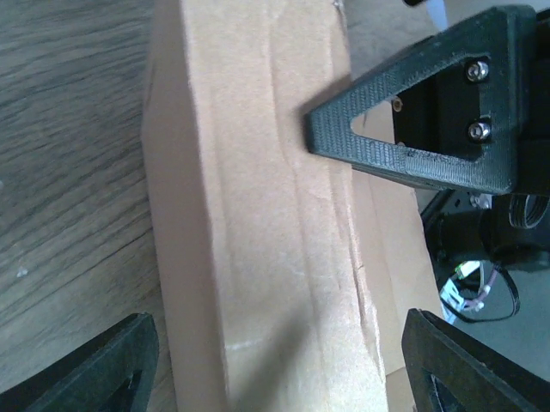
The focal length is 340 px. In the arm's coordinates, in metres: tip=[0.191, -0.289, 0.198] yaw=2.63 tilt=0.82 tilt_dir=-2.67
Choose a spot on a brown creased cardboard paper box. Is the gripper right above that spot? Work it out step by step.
Brown creased cardboard paper box: at (273, 289)
Where the gripper would land: (265, 328)
Offset right in the image ~ 0.002 m
Offset up in the image ~ 0.011 m
Image right, in the arm's axes = (cos(yaw), sin(yaw)) = (cos(2.63), sin(2.63)) = (-0.872, 0.490)
Image up, in the arm's axes = (-sin(yaw), cos(yaw)) = (-0.490, -0.872)
Move = offset right * image right + offset up * image up = 0.002 * (-0.872, 0.490) + 0.011 * (-0.490, -0.872) = (-0.007, -0.009) m
Goal = tip + move = (0.191, -0.289) + (-0.007, -0.009) = (0.184, -0.298) m
Distance to move = sqrt((-0.007)**2 + (-0.009)**2) = 0.011 m
Lined up (within 0.02 m)? 0.011 < 0.02, so yes
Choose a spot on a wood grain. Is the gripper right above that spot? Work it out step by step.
Wood grain: at (79, 262)
Where the gripper would land: (265, 328)
Offset right in the image ~ -0.051 m
Offset up in the image ~ 0.029 m
Image right, in the arm's axes = (cos(yaw), sin(yaw)) = (cos(2.63), sin(2.63)) = (-0.872, 0.490)
Image up, in the arm's axes = (-sin(yaw), cos(yaw)) = (-0.490, -0.872)
Move = offset right * image right + offset up * image up = -0.051 * (-0.872, 0.490) + 0.029 * (-0.490, -0.872) = (0.030, -0.050) m
Goal = tip + move = (0.191, -0.289) + (0.030, -0.050) = (0.221, -0.339) m
Distance to move = sqrt(0.030**2 + (-0.050)**2) = 0.058 m
Lined up (within 0.02 m)? 0.058 >= 0.02, so no
